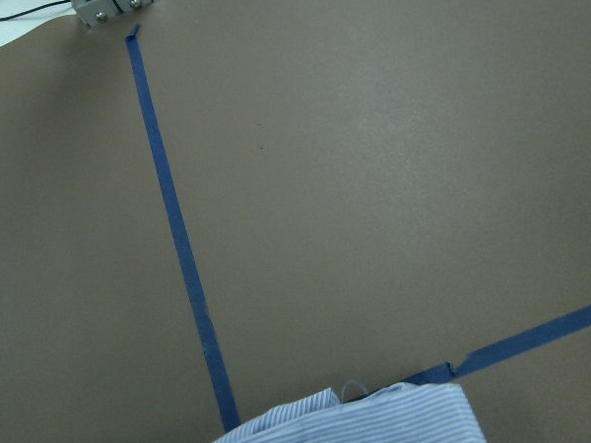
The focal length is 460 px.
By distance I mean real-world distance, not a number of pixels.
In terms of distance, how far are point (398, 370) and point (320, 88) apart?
0.211 metres

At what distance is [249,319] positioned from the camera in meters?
0.280

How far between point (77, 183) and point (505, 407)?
0.322m

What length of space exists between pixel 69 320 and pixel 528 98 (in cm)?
34.3

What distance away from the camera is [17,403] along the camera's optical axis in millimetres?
285

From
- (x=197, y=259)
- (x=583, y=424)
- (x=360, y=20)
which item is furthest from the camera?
(x=360, y=20)

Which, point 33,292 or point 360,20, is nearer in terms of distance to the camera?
point 33,292

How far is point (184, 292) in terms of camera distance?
0.296m

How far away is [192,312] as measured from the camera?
0.948ft

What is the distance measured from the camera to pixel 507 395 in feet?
0.776

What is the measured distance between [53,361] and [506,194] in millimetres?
306

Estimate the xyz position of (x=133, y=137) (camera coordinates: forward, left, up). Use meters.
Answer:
(0.357, 0.126, 0.065)

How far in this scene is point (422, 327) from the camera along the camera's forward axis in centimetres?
25.8

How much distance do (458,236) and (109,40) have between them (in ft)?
1.105

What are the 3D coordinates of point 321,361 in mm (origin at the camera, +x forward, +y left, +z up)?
(259, -15, -80)

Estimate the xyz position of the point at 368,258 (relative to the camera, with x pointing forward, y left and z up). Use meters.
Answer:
(0.284, -0.046, -0.023)

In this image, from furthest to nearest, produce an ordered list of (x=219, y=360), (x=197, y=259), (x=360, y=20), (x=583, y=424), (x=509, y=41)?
(x=360, y=20)
(x=509, y=41)
(x=197, y=259)
(x=219, y=360)
(x=583, y=424)

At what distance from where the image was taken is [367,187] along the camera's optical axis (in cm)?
30.5

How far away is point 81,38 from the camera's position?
41.1 cm

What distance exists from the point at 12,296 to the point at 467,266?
30.3 centimetres

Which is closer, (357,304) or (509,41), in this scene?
(357,304)

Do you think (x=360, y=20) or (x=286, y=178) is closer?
(x=286, y=178)

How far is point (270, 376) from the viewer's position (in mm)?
262
